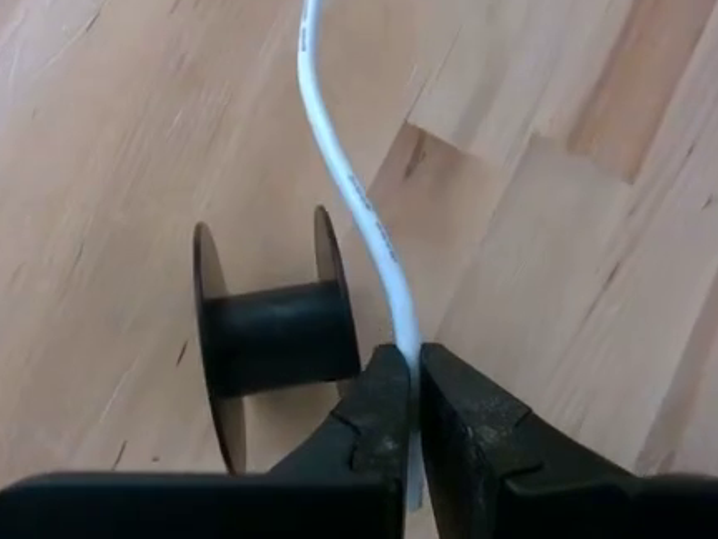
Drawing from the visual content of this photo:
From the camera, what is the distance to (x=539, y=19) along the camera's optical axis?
201 mm

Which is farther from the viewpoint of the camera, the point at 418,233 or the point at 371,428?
the point at 418,233

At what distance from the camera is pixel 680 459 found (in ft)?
0.640

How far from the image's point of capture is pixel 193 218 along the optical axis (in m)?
0.178

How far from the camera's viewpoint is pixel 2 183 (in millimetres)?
171

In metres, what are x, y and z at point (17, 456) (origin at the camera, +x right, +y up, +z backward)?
(-0.107, -0.059, -0.165)

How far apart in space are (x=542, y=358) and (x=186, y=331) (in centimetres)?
12.3

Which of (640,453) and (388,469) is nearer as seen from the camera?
(388,469)

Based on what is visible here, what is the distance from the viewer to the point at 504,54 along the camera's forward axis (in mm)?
198

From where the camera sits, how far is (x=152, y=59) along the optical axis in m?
0.181

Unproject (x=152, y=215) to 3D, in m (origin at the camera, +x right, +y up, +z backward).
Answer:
(-0.068, 0.018, -0.177)

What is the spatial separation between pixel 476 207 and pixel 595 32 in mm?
83

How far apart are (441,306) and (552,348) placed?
44 mm

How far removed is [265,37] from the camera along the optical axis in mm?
186

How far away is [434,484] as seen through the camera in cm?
8.8

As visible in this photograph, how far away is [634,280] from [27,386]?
0.211 meters

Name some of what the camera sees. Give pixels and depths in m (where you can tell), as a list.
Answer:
- thin white cord (344, 172)
- small black spool (270, 331): 0.142 m
- table (685, 222): 0.203 m

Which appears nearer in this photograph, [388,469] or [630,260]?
[388,469]
